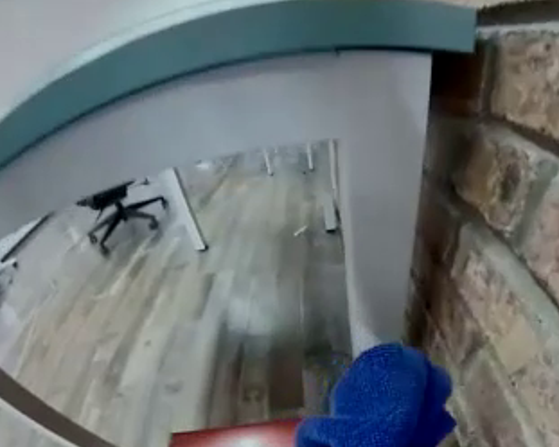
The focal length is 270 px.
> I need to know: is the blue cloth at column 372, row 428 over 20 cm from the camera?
No.
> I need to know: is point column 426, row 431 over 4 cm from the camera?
Yes.
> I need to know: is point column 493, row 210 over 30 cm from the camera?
No.
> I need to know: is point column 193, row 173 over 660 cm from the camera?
No.
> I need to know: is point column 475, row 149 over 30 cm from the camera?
No.
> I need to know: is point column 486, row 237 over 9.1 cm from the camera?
Yes.
